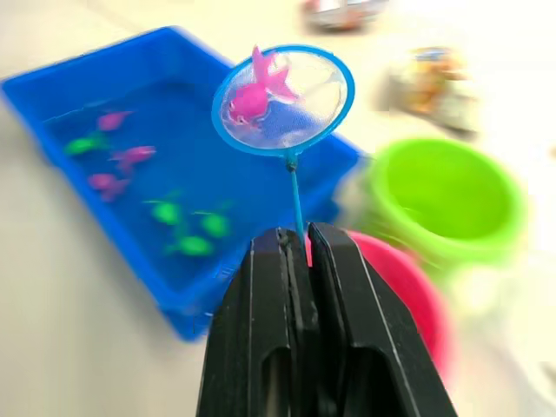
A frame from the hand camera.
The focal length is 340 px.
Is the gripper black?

Yes, the gripper's fingers are black.

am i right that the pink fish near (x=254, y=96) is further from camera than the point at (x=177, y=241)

Nope

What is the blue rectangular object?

A shallow plastic bin

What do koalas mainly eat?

Koalas mainly eat eucalyptus leaves.

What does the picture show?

A black gripper holds a small blue net with a pink toy fish in it, near a blue bin of pink and green toy fish and some bright green and pink containers.

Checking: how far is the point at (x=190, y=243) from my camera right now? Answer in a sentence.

The z-distance from the camera to the point at (x=190, y=243) is 28 centimeters.

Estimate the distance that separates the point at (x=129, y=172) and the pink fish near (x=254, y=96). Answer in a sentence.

As the crow flies, the point at (x=129, y=172) to the pink fish near (x=254, y=96) is 20 centimeters.

